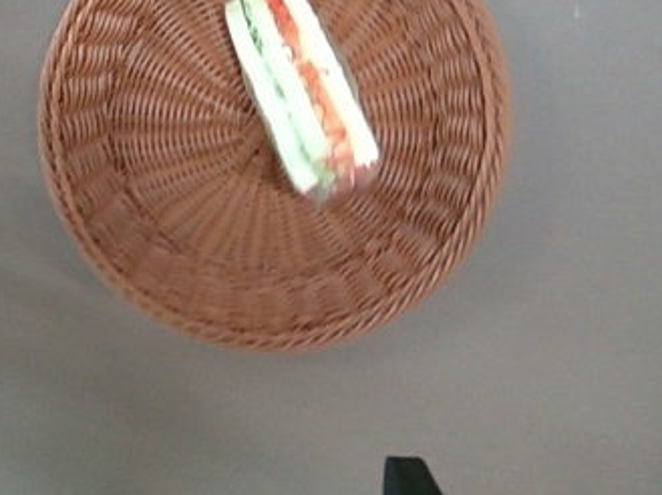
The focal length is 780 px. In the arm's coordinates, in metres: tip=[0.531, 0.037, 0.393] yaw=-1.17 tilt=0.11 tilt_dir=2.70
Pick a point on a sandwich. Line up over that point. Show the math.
Sandwich: pixel (300, 83)
Where the gripper would land: (243, 161)
Gap right in the image ≈ 0.036 m
Gap up in the image ≈ 0.059 m
Image right, in the arm's axes = (cos(yaw), sin(yaw)) = (cos(-1.17), sin(-1.17)) = (0.390, -0.921)
Image up, in the arm's axes = (-sin(yaw), cos(yaw)) = (0.921, 0.390)
Move = gap right × image right + gap up × image up = 0.036 × (0.390, -0.921) + 0.059 × (0.921, 0.390) = (0.068, -0.010) m
Target = tip + move = (0.531, 0.037) + (0.068, -0.010) = (0.599, 0.027) m
Distance to move = √(0.068² + (-0.010)²) = 0.069 m
Already lined up (within 0.02 m)? 0.069 ≥ 0.02, so no
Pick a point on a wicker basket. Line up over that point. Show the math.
Wicker basket: pixel (153, 157)
Where the gripper would land: (243, 161)
Gap right in the image ≈ -0.062 m
Gap up in the image ≈ 0.002 m
Image right, in the arm's axes = (cos(yaw), sin(yaw)) = (cos(-1.17), sin(-1.17)) = (0.390, -0.921)
Image up, in the arm's axes = (-sin(yaw), cos(yaw)) = (0.921, 0.390)
Move = gap right × image right + gap up × image up = -0.062 × (0.390, -0.921) + 0.002 × (0.921, 0.390) = (-0.022, 0.058) m
Target = tip + move = (0.531, 0.037) + (-0.022, 0.058) = (0.509, 0.095) m
Distance to move = √((-0.022)² + 0.058²) = 0.062 m
Already lined up (within 0.02 m)? 0.062 ≥ 0.02, so no
